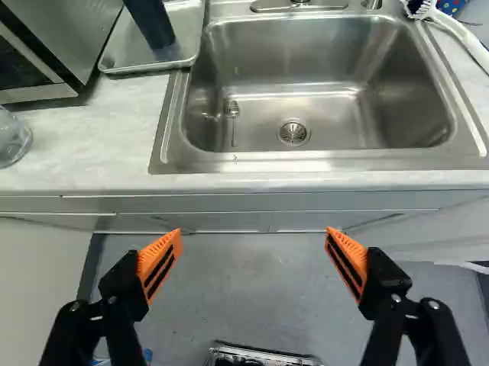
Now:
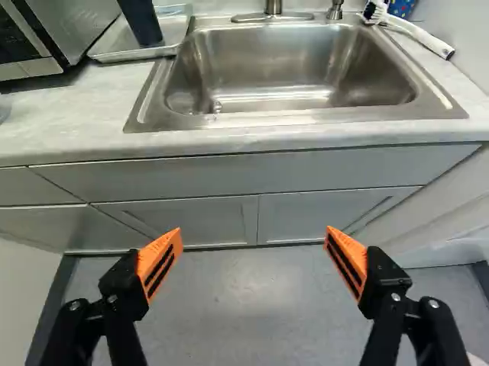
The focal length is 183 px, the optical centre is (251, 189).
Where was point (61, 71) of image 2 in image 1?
[76, 94]
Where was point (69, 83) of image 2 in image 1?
[84, 101]
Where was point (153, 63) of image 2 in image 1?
[168, 76]
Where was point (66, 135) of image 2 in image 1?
[94, 171]
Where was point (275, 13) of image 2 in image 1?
[302, 1]
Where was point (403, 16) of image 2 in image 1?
[453, 12]
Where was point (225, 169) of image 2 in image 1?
[244, 201]
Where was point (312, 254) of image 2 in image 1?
[318, 242]
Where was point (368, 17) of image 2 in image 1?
[413, 11]
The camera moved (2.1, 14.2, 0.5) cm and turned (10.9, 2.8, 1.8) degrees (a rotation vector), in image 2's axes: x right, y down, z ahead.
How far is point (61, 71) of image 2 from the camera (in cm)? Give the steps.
In image 1: (76, 94)
Lens distortion: too large to triangulate
Estimated depth: about 38.0 cm
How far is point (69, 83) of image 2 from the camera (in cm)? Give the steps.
In image 1: (84, 101)
Lens distortion: too large to triangulate
Estimated depth: about 41.9 cm
